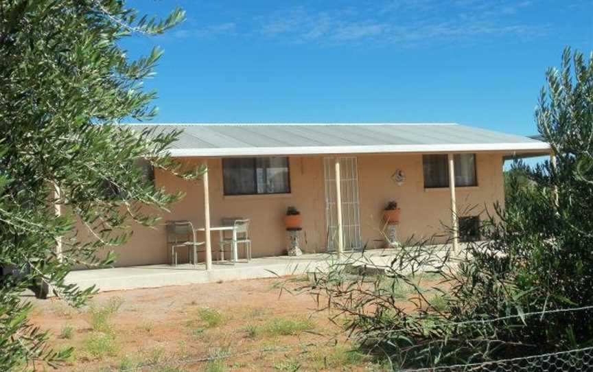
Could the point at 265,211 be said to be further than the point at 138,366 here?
Yes

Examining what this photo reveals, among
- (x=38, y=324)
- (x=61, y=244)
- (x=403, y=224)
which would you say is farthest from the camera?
(x=403, y=224)

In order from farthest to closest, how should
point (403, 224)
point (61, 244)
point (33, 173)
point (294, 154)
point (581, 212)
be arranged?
point (403, 224) > point (294, 154) > point (581, 212) > point (61, 244) > point (33, 173)

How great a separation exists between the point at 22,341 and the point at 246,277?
33.8ft

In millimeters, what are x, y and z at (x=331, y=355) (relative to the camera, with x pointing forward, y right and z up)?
(6723, 356, -1704)

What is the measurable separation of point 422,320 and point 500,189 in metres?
12.3

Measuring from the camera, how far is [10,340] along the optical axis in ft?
8.73

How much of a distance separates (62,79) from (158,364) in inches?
166

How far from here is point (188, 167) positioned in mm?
3789

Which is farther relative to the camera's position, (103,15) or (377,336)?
(377,336)

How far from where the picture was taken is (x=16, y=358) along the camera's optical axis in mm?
2549

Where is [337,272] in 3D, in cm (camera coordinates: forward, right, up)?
(582, 36, -76)

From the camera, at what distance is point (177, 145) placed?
41.6 ft

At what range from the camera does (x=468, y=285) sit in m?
6.13

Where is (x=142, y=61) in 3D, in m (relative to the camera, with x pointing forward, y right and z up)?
(3.44, -0.79, 0.64)

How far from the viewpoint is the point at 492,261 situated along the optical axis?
6.05 meters

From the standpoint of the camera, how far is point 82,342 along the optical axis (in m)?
7.64

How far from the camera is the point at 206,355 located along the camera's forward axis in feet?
22.6

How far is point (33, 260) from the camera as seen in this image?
2541 millimetres

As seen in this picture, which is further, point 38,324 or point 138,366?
point 38,324

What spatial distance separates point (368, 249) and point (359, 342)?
9037 millimetres

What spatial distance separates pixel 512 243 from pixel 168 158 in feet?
11.5

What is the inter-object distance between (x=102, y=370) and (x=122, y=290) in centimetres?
582
